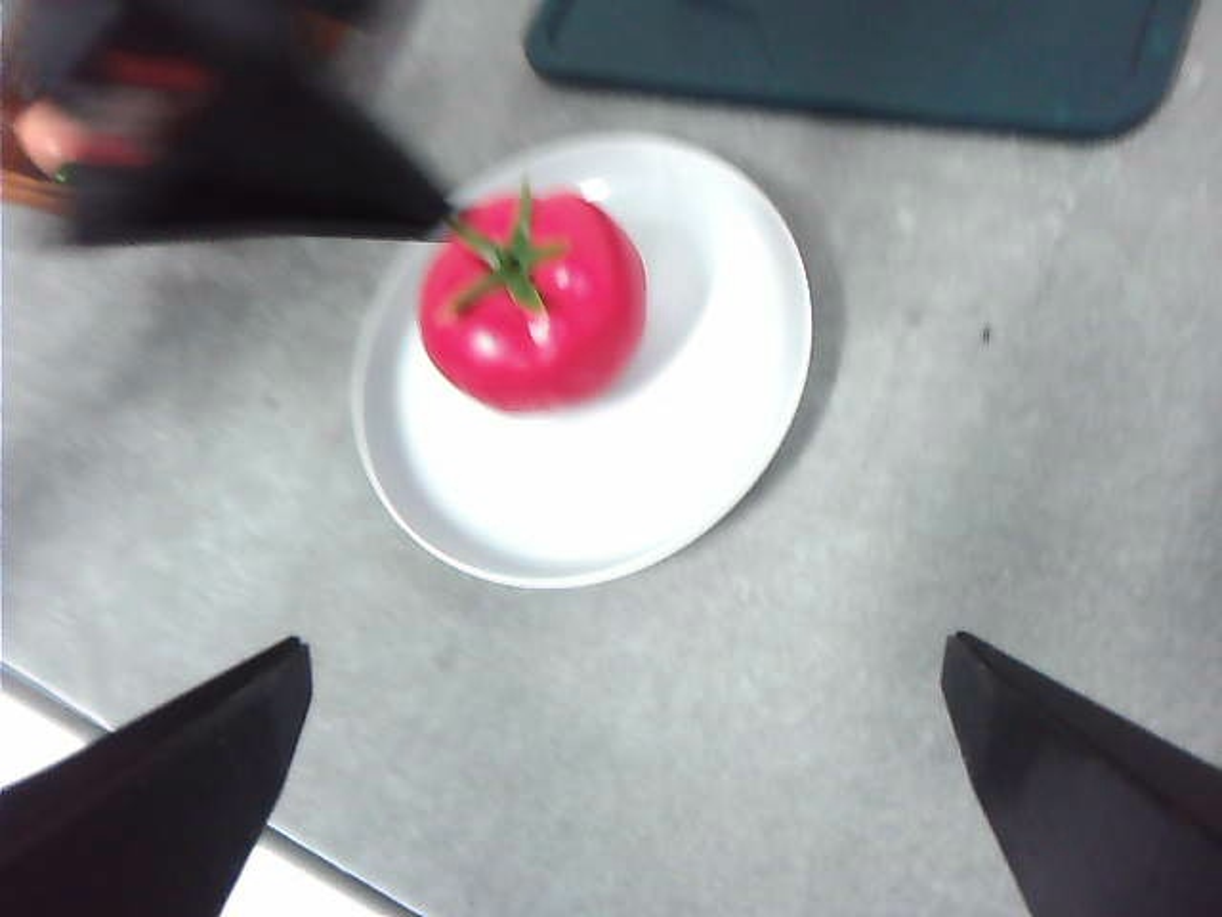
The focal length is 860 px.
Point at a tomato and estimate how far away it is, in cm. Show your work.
Pixel: (531, 295)
Edges: (421, 298), (644, 298)
Span in the image = 644 - 421 = 223 px
Physical span: about 8.0 cm
Distance from the camera = focal length * physical span / span in the image = 860 * 8.0 / 223 = 30.9 cm
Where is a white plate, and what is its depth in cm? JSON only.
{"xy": [592, 491], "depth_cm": 32.5}
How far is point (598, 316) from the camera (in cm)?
29.1
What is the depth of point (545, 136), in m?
0.390
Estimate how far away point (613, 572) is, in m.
0.301
